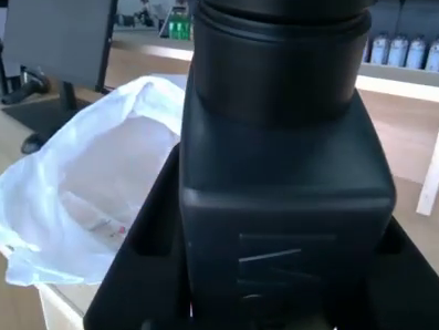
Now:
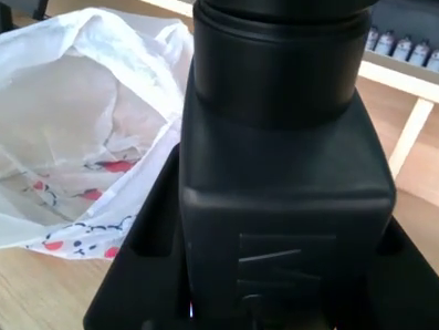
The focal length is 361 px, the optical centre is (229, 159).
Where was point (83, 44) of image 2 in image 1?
[141, 107]
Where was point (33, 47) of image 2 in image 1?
[103, 116]
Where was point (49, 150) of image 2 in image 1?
[124, 199]
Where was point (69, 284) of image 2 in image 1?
hidden
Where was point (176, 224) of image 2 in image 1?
on the gripper
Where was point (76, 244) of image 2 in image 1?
hidden
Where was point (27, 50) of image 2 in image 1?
[98, 120]
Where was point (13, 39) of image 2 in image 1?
[88, 113]
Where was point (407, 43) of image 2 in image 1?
out of view
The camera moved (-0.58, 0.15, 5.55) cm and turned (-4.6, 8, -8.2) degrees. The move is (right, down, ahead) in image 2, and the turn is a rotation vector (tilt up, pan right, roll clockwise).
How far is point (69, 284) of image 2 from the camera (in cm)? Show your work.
Match in image 1: hidden, so can't triangulate
Depth by eye ≈ 27.0 cm
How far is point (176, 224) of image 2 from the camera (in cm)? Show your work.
Match in image 1: it moves with the camera, so can't triangulate
Depth by eye ≈ 8.4 cm
